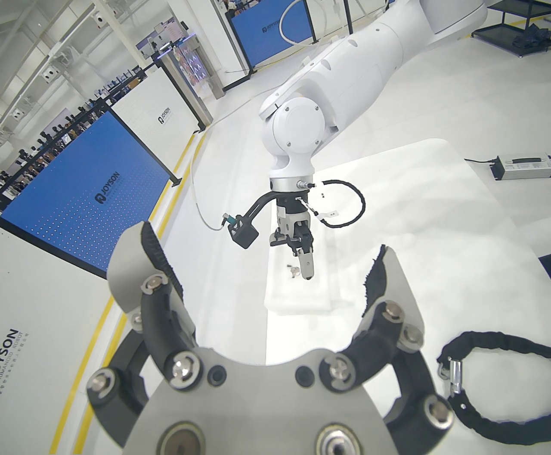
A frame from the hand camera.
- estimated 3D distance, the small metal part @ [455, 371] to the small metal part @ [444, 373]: 1.0 inches
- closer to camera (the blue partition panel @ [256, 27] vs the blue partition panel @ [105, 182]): The blue partition panel @ [105, 182]
